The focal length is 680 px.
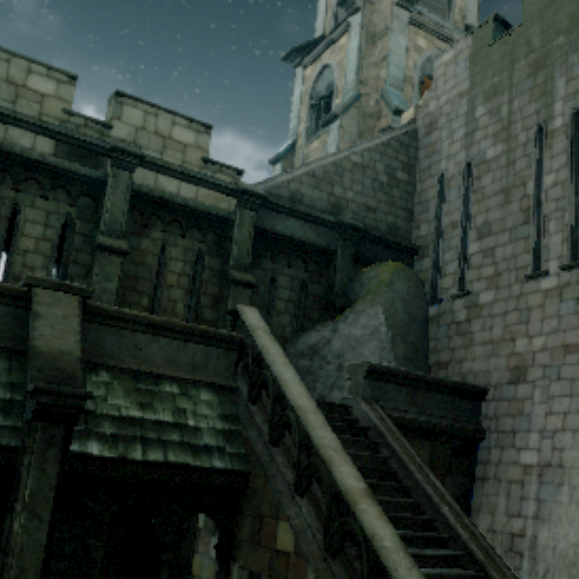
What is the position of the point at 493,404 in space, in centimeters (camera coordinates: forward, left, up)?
(1396, -432, -245)

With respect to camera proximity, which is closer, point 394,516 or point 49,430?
point 49,430

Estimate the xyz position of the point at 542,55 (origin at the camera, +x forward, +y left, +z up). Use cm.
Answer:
(1567, -580, 528)

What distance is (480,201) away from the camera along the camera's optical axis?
16293 millimetres

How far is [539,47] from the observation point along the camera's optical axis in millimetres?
15791

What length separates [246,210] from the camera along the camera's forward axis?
15.7 metres

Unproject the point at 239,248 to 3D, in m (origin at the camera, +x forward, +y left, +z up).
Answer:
(15.40, 1.08, 0.89)

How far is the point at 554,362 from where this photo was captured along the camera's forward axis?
42.5 feet

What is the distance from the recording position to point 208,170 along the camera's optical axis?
1546 centimetres

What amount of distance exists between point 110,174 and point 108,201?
58cm

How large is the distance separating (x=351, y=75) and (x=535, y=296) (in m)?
13.7

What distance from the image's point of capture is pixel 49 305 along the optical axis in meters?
9.78

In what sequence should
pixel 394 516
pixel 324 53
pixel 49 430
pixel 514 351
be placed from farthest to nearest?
1. pixel 324 53
2. pixel 514 351
3. pixel 394 516
4. pixel 49 430

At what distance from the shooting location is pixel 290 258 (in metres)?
16.3

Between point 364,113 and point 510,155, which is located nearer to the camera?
point 510,155

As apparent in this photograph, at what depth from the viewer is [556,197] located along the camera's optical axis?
46.7 ft

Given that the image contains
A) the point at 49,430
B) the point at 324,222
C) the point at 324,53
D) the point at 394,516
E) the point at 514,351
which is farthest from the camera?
the point at 324,53

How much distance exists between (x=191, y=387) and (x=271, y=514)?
2637 millimetres

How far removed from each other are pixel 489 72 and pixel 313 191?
208 inches

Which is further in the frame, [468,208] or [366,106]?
[366,106]

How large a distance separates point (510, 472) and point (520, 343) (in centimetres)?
268

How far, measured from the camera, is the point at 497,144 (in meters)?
16.2

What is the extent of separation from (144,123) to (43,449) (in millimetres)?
8621
